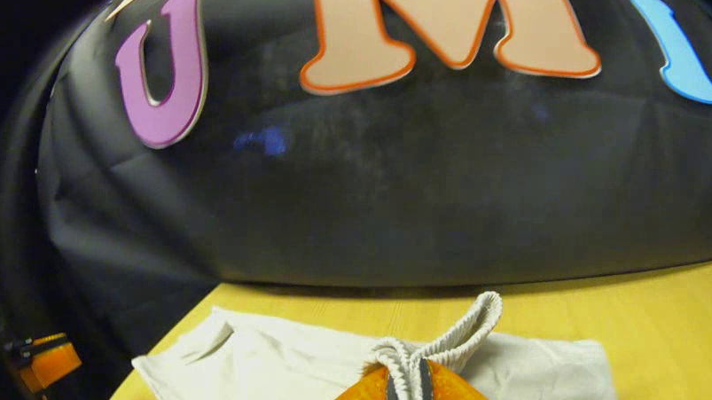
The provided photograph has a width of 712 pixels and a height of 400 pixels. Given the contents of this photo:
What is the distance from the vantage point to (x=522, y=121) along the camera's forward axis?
0.839 feet

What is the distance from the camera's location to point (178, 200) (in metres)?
0.429

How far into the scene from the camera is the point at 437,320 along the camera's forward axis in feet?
1.046

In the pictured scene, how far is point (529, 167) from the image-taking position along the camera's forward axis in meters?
0.276

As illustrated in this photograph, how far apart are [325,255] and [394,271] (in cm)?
10.4

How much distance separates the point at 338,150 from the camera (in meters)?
0.329

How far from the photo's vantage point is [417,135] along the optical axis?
29.7cm

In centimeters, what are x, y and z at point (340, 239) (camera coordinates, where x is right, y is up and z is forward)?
(-2.1, -6.2, 39.0)

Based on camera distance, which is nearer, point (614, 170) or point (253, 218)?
point (614, 170)

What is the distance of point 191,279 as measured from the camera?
0.533m

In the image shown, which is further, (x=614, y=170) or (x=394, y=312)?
(x=394, y=312)

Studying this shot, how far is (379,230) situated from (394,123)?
0.156 metres

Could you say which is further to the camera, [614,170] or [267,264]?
[267,264]

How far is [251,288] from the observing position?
0.486 meters

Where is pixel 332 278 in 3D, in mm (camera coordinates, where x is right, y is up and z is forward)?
(-38, -137, 425)

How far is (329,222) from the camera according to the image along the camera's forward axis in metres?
0.381

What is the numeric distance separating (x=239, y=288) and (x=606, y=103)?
658 mm

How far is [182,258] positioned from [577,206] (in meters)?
0.694

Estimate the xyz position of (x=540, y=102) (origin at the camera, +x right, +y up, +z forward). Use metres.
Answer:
(0.185, 0.128, 0.239)

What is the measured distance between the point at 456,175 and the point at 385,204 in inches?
3.74

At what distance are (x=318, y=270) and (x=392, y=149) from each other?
0.787 ft
